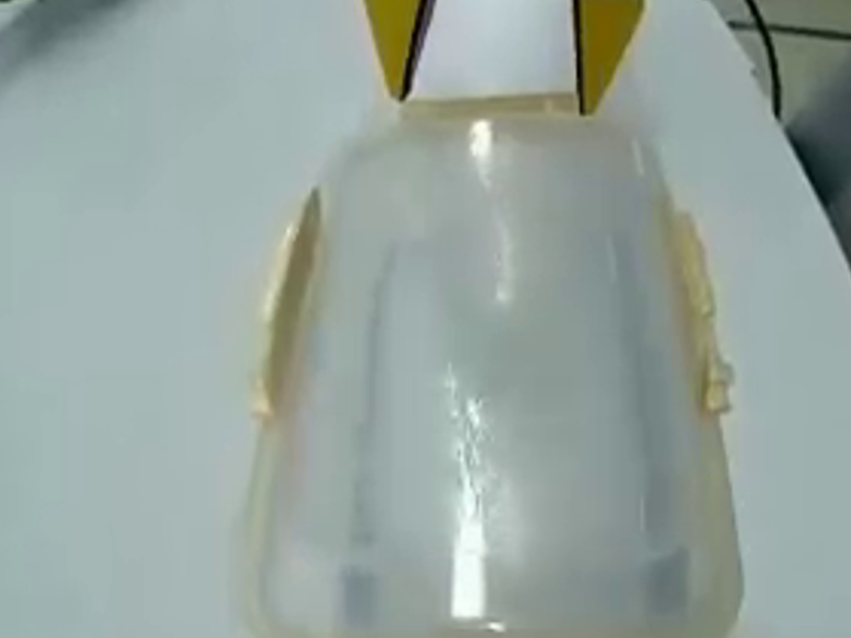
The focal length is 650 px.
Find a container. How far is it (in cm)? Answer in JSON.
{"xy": [492, 511], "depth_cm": 19.0}
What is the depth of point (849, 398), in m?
0.232
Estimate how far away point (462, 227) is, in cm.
24.5
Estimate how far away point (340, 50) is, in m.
0.375
